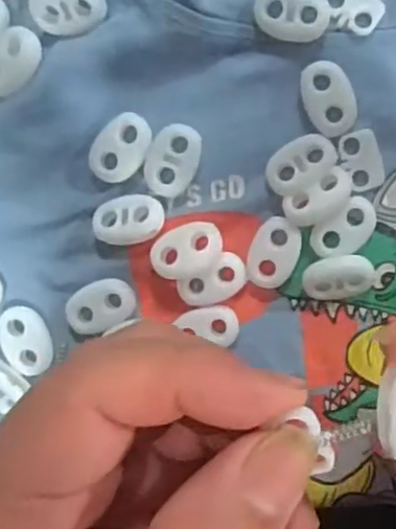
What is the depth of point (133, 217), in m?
0.21
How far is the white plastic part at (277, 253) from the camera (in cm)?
21.6
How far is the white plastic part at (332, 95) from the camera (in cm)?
21.1
